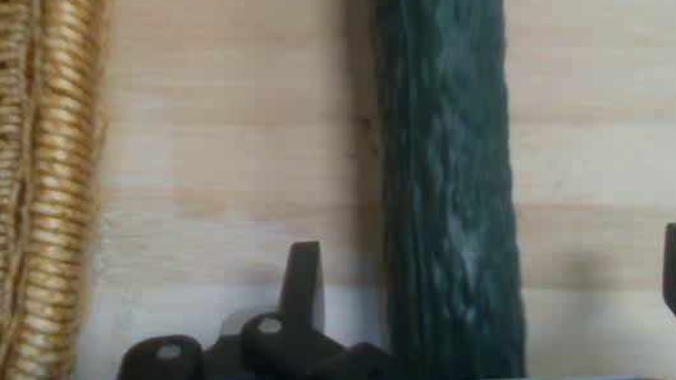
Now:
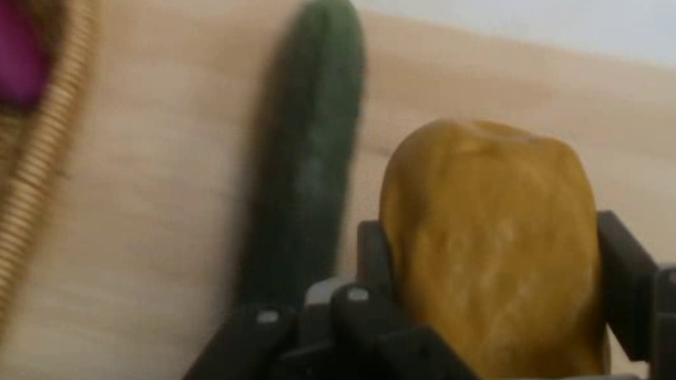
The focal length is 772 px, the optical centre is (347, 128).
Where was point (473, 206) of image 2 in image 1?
out of view
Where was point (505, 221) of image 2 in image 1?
out of view
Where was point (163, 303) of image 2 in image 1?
[281, 77]
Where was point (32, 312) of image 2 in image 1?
[120, 119]
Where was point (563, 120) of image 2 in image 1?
out of view
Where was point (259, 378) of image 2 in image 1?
on the gripper
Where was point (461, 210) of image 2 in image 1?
out of view
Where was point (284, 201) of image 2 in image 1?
out of view
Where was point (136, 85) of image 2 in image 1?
out of view
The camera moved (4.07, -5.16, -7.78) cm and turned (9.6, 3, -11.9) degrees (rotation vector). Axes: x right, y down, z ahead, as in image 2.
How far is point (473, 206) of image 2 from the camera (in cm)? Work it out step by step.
Match in image 1: out of view, so can't triangulate
Depth ≈ 16.4 cm
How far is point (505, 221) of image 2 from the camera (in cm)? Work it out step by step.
Match in image 1: out of view, so can't triangulate
Depth ≈ 16.2 cm
